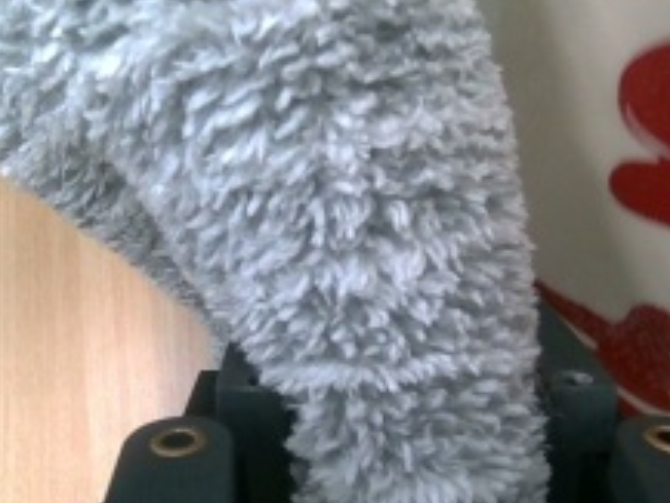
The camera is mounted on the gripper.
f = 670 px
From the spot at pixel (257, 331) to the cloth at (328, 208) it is 17 mm.
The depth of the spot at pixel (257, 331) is 76 mm.
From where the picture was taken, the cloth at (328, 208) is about 71 mm away.
